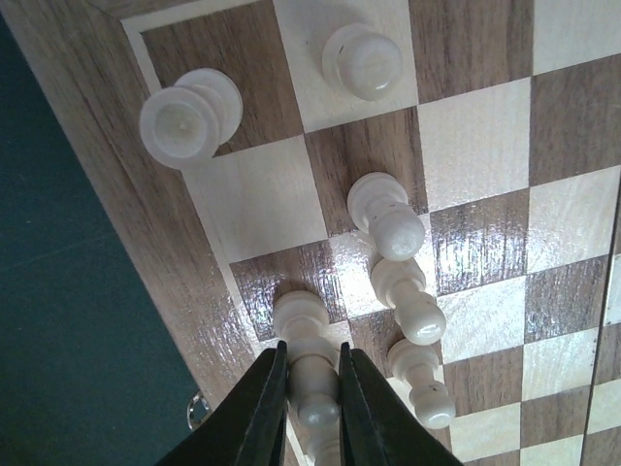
### Side of the pale pawn seen at column 412, row 363 with respect to the end effector: left or right? Reply in plain English.
Going by the photo, right.

### Compute the depth of the pale pawn seen at column 412, row 363 in camera coordinates. Reply in plain English.
It's 12.2cm away.

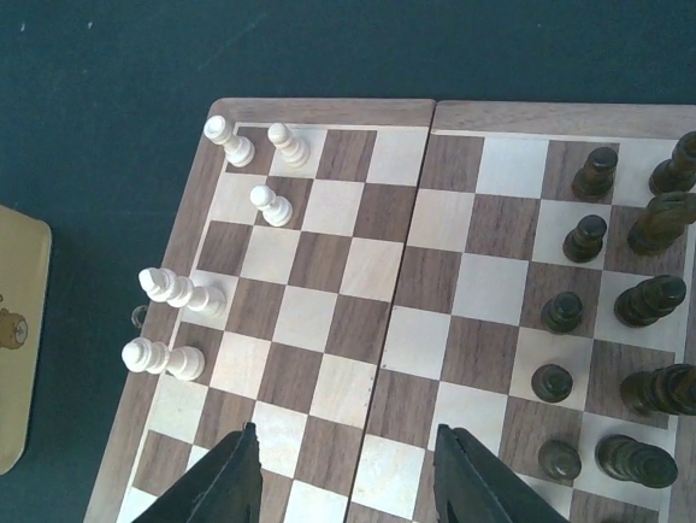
### Side of the board seen at column 379, row 322 with respect to the end effector: left or right? Reply in plain English.
Going by the photo, right.

### Compute the depth of the board seen at column 379, row 322 in camera coordinates. Reply in plain English.
It's 22.8cm away.

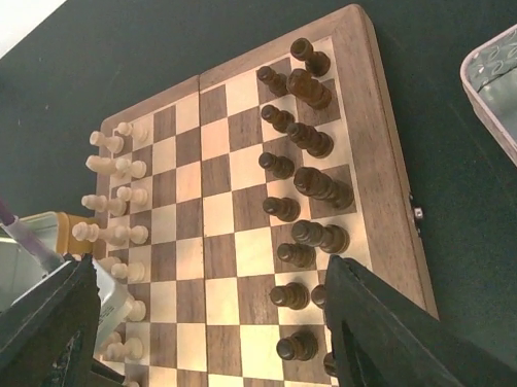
### Side of the pale pawn seen at column 136, row 196 with respect to the end effector: left or right? Reply in plain English.
Going by the photo, left.

### Compute the depth of the pale pawn seen at column 136, row 196 in camera coordinates. Reply in plain English.
It's 35.3cm away.

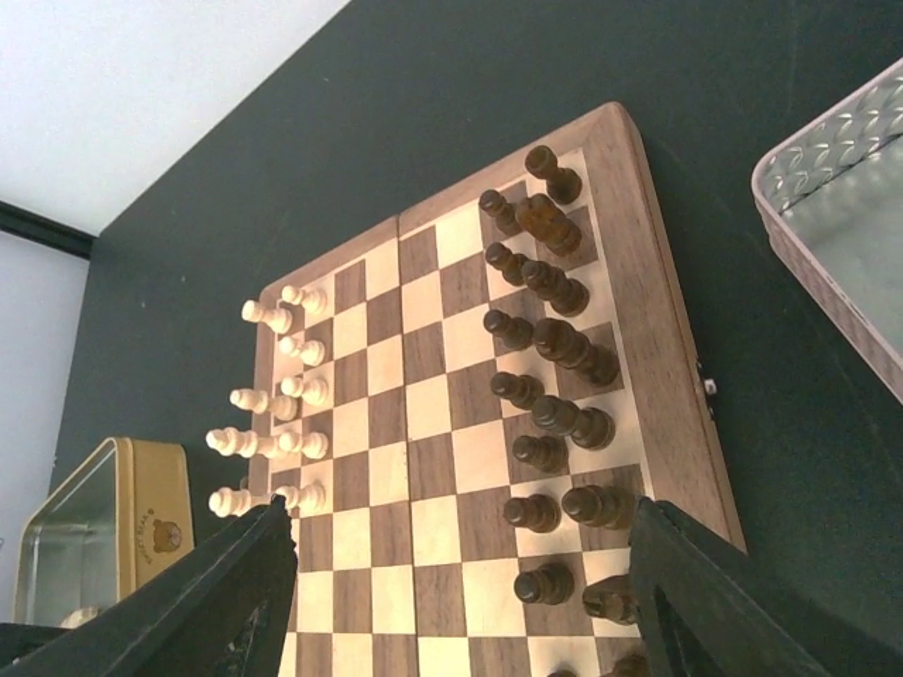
### Side of the board seen at column 412, row 560 with respect to the end effector: left or right? Reply in plain English.
Going by the photo, left.

### Compute the depth of the board seen at column 412, row 560 in camera coordinates. Reply in plain English.
It's 26.8cm away.

